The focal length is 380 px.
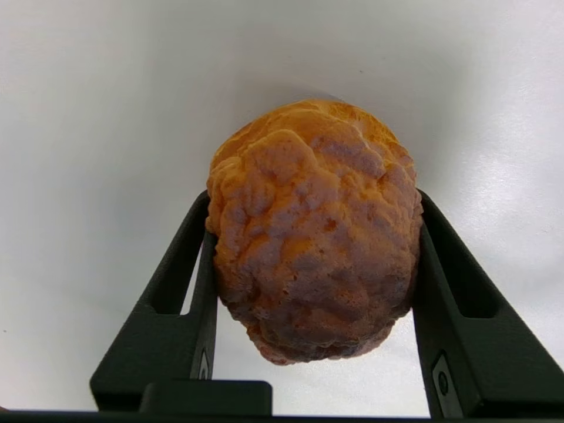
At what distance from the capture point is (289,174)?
0.093 metres

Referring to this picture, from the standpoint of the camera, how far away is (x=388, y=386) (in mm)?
186

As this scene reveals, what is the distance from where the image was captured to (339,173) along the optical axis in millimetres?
95

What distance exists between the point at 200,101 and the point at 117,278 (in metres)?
0.089

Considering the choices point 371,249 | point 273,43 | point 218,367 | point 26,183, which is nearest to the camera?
point 371,249

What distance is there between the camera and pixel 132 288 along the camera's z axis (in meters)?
0.168

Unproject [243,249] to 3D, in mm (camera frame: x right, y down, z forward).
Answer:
(-10, 10, 95)

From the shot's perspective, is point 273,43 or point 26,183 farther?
point 26,183

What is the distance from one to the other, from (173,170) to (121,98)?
3.0 centimetres

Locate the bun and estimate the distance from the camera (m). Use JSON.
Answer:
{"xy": [314, 229], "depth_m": 0.091}

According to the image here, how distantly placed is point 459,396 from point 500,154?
0.294ft

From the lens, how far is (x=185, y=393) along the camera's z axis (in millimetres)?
63

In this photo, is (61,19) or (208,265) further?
(61,19)

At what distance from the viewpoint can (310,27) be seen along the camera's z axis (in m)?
0.118

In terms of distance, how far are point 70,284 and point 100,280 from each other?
0.051 ft

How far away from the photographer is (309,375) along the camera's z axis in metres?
0.186

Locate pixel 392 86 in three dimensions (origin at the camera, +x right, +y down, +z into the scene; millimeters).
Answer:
(36, -40, 124)

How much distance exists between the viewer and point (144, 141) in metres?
0.137
